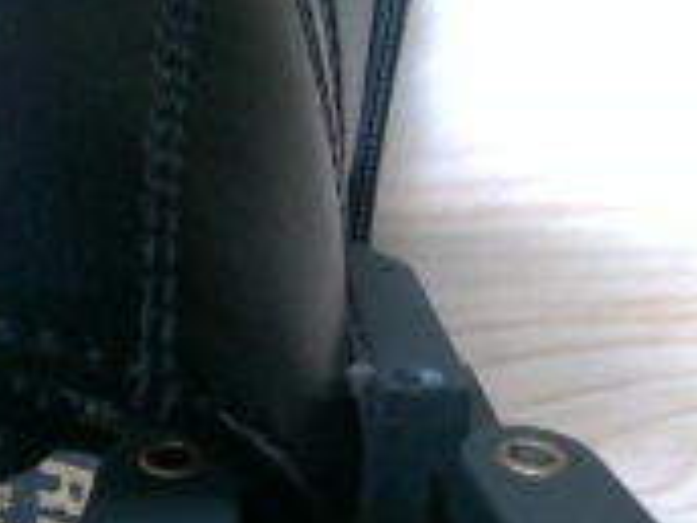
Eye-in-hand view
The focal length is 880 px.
Comparing how far the point at column 382, row 156 and the point at column 224, row 383 are from the camera, the farther is the point at column 382, row 156.
Seen from the camera, of the point at column 605, row 354 and the point at column 561, row 492 the further one is the point at column 605, row 354.
The real-world distance between the point at column 561, row 492 and the point at column 605, row 87 is approximately 0.11 m.
Looking at the point at column 103, row 366 and the point at column 605, row 87, what sits nearer the lens is the point at column 103, row 366.
